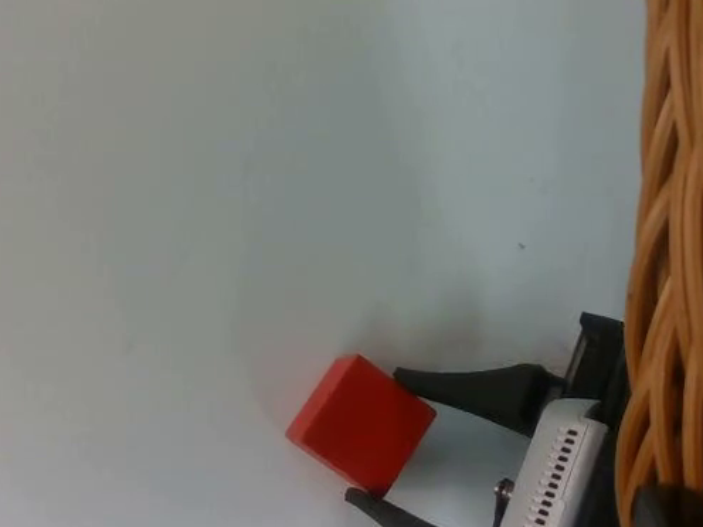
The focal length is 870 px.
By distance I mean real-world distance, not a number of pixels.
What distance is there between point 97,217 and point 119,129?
0.149 feet

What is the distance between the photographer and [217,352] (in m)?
0.432

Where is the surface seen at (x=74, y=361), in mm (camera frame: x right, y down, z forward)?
(-131, 47, 416)

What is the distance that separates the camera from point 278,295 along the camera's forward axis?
44.3cm

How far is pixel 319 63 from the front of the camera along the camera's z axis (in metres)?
0.467

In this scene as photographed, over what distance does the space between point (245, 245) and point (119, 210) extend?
0.063m

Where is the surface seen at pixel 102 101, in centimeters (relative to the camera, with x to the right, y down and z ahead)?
(-12.2, -7.9, 43.8)

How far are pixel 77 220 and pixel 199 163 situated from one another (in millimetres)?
65

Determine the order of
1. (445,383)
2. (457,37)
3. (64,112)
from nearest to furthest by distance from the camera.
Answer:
(445,383) < (64,112) < (457,37)

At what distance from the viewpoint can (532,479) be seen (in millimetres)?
292

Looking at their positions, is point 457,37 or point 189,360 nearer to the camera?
point 189,360

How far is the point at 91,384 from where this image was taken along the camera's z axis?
0.417 metres

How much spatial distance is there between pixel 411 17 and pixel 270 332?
7.47 inches

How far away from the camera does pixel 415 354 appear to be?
1.494 ft

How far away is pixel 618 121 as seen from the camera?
0.504 m

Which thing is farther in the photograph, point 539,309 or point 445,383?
point 539,309

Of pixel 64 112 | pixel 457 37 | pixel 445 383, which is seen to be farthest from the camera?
pixel 457 37

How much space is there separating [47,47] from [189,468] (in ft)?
0.707

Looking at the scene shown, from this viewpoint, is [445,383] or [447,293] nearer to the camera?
[445,383]

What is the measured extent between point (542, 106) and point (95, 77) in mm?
239

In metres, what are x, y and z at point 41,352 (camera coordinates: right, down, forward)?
(-0.145, 0.042, 0.414)

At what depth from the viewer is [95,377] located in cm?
41.7

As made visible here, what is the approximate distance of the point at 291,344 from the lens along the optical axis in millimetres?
441
